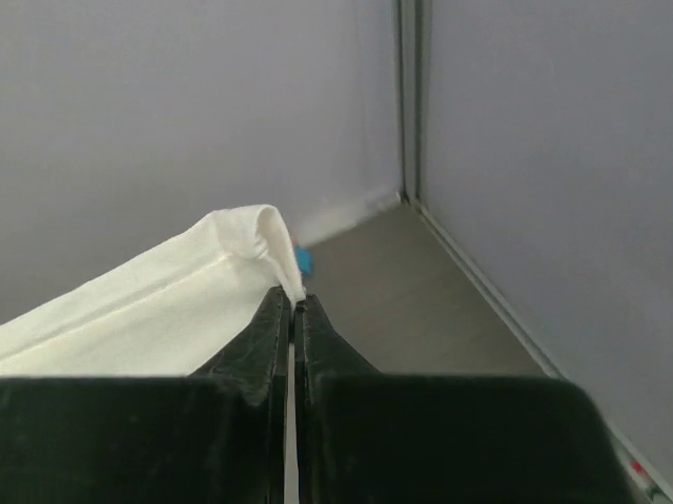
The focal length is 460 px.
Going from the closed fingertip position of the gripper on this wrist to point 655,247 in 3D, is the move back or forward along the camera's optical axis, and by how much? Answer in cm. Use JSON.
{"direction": "forward", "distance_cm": 20.0}

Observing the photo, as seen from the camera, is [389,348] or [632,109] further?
[389,348]

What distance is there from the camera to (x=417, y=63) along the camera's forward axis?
0.543 m

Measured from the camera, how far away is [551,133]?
40.1 centimetres

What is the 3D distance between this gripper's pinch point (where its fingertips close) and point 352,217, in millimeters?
559

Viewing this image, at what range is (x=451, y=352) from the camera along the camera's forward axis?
54.3 centimetres

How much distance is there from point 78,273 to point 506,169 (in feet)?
1.715

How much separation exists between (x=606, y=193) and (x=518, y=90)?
11.9 centimetres

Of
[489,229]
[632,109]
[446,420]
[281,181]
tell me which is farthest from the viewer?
[281,181]

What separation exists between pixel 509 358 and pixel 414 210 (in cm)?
26.1

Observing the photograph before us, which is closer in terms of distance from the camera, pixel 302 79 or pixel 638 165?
pixel 638 165

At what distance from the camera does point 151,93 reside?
0.457m

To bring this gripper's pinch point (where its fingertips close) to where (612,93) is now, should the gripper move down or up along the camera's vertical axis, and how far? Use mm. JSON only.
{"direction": "up", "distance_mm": 128}

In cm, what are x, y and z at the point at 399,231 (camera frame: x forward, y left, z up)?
(67.2, -8.9, 3.0)

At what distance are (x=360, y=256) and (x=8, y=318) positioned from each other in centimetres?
47.4

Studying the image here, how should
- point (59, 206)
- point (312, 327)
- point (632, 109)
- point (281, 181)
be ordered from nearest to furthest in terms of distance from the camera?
1. point (312, 327)
2. point (632, 109)
3. point (59, 206)
4. point (281, 181)

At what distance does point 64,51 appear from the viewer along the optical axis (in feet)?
1.303

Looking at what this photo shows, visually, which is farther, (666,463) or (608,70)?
(666,463)

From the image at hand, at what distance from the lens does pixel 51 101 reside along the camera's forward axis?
0.418 m

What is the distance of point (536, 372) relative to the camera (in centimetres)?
51.6

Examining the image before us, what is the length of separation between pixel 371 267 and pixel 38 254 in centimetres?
42.3

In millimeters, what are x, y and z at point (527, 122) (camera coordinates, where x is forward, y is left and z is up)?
(423, -171, 117)

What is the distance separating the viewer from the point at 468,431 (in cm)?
3.3

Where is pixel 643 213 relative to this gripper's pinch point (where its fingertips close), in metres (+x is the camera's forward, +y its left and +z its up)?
(0.199, -0.238, 0.045)

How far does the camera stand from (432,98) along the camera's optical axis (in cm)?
55.8

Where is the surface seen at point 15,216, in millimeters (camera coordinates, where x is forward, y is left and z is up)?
(475, 357, 39)

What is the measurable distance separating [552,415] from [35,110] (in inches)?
20.23
